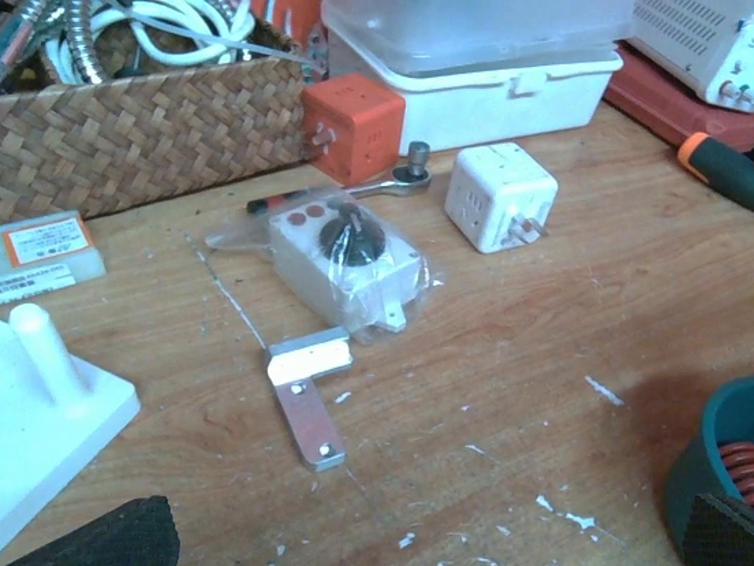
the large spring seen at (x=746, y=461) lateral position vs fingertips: 16 cm right
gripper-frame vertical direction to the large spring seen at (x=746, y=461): down
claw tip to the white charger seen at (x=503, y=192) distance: 30 cm
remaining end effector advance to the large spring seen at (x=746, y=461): 15 cm
